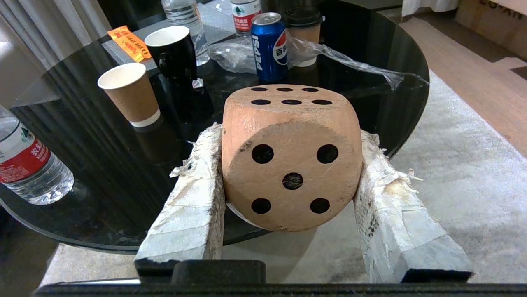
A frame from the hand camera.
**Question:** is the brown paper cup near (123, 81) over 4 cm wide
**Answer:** Yep.

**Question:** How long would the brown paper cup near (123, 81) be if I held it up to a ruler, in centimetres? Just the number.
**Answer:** 11.5

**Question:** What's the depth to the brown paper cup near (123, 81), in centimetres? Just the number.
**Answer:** 44.2

